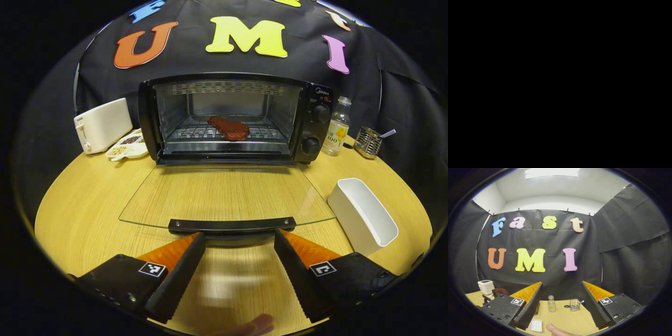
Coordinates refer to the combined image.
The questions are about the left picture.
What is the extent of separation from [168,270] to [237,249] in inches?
3.79

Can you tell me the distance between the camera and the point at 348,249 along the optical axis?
111 mm

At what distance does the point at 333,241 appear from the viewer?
0.425ft

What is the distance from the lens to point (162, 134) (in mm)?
253

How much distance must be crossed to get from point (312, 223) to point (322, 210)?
0.034m

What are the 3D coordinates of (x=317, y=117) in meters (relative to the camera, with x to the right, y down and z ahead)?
(0.145, -0.092, 0.189)

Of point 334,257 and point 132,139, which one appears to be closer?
point 334,257

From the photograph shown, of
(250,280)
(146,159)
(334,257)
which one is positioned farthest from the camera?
(146,159)

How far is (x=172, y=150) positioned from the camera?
267mm

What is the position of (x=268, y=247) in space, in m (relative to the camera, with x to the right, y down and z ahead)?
(0.050, 0.105, 0.145)

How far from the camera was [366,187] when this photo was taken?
0.147 meters

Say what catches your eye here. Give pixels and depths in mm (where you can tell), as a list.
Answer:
- white toaster [103, 125]
- wire holder [368, 141]
- empty white rectangular tray [362, 214]
- clear bottle [336, 132]
- black electric oven [312, 116]: 194 mm

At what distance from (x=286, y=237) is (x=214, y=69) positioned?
0.587 metres

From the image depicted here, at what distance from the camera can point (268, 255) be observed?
136 mm

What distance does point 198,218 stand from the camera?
0.597ft

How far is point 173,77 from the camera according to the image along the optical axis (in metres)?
0.173

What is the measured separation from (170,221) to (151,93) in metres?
0.207

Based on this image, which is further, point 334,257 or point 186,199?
point 186,199
